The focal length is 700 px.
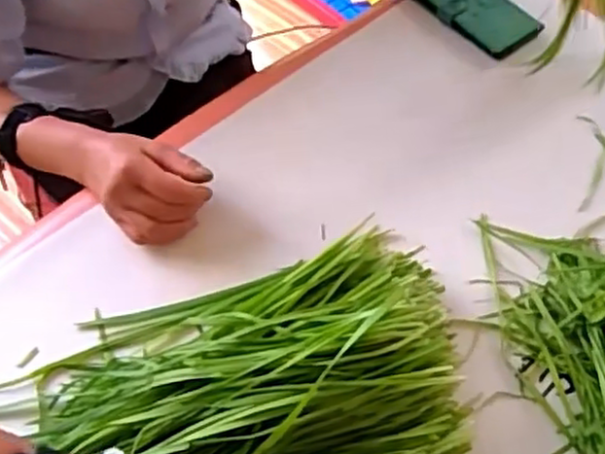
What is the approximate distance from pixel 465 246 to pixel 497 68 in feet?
0.780

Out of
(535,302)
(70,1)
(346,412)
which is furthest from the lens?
(70,1)

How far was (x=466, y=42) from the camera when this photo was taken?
768 mm

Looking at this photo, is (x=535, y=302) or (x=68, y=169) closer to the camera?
(x=535, y=302)

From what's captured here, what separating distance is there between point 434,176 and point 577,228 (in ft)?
0.469

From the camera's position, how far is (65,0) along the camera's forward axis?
2.396 ft

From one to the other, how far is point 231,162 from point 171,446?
11.04 inches

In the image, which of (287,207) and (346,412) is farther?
(287,207)

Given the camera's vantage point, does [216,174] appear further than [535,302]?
Yes

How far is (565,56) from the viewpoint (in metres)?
0.749

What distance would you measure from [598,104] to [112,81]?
561mm

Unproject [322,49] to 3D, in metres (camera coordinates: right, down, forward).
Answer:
(0.023, -0.197, 0.772)

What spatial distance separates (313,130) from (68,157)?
0.228 meters

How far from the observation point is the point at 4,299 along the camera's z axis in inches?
25.37

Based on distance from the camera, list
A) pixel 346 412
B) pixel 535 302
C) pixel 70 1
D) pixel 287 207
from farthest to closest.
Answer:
1. pixel 70 1
2. pixel 287 207
3. pixel 535 302
4. pixel 346 412

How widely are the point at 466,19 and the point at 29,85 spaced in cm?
51.5

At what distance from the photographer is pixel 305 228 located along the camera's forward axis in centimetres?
63.6

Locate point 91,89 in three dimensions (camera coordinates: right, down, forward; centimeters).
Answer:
(-24.7, -16.3, 85.8)

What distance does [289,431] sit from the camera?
18.79 inches

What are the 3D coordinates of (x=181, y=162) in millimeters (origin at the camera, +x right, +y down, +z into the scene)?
(-103, -56, 618)

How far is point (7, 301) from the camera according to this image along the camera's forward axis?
2.114ft

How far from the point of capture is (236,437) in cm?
47.5

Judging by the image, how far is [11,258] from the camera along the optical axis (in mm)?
644
